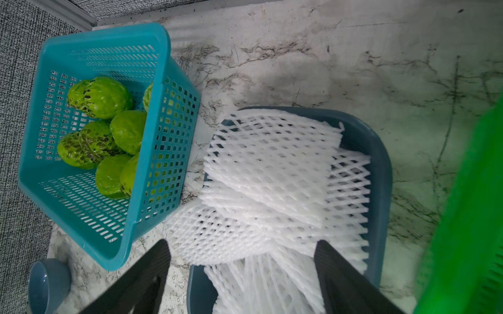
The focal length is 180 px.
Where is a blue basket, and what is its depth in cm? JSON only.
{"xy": [126, 54], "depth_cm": 25.6}
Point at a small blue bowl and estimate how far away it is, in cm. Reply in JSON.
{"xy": [49, 280], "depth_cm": 38.6}
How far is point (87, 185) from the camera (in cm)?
33.8
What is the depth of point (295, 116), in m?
0.144
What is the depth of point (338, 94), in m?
0.205
